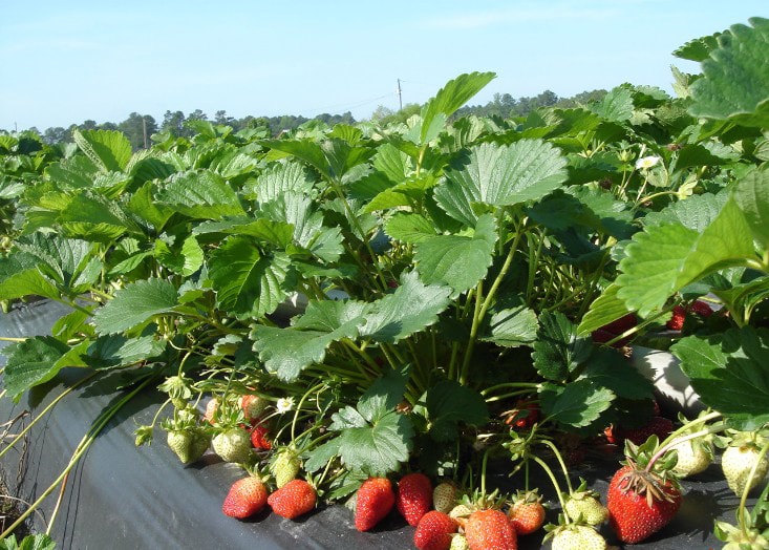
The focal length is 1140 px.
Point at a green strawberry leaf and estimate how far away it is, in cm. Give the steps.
Location: (681, 257)
Opposite edges: (617, 291), (747, 225)
Apparent span = √((747 − 617)² + (291 − 225)²) = 146 px
Actual span ≈ 6.3 cm
Depth = focal length × actual span / apparent span = 1140 × 6.3 / 146 = 49.2 cm
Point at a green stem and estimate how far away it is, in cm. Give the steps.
Location: (554, 485)
Opposite edges: (535, 455), (571, 522)
Apparent span = √((571 − 535)² + (522 − 455)²) = 76 px
Actual span ≈ 4.3 cm
Depth = focal length × actual span / apparent span = 1140 × 4.3 / 76 = 64.5 cm
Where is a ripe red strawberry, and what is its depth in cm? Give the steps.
Location: (640, 503)
Opposite edges: (614, 529), (669, 479)
Apparent span = √((669 − 614)² + (529 − 479)²) = 74 px
Actual span ≈ 4.0 cm
Depth = focal length × actual span / apparent span = 1140 × 4.0 / 74 = 61.6 cm
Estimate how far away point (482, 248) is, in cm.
62.5
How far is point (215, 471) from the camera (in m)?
0.783
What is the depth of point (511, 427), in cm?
71.2
